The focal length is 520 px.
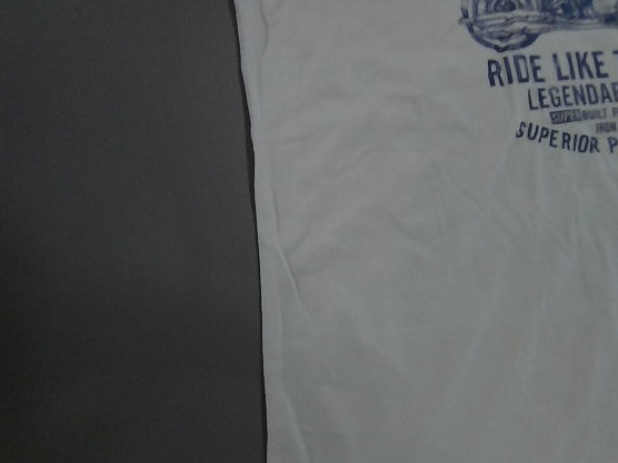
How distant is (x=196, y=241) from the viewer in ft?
0.853

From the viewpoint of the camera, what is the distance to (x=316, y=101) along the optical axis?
27.5 centimetres

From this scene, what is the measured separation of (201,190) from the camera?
0.264 metres

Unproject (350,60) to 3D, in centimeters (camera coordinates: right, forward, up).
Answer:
(2.2, 28.0, 9.3)

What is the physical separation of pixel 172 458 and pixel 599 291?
0.777 ft

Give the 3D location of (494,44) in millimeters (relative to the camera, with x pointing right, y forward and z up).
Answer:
(103, 290, 105)

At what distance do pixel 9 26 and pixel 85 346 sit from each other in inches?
6.64

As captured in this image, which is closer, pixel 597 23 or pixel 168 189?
pixel 168 189

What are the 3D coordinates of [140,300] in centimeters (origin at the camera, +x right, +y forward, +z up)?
(-8.3, 25.3, -3.4)

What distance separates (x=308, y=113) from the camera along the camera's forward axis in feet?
0.900

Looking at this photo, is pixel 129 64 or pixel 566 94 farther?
pixel 566 94

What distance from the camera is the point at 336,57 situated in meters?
0.279

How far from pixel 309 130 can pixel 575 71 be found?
15.6cm

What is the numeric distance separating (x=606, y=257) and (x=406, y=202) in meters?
0.115

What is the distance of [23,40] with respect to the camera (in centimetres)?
26.3

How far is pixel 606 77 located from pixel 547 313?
0.140 m

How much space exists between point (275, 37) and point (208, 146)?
0.227 feet

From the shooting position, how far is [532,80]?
11.39 inches

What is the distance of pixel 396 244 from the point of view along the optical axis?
271 mm

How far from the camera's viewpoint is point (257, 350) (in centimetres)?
25.7

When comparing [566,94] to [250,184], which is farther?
[566,94]
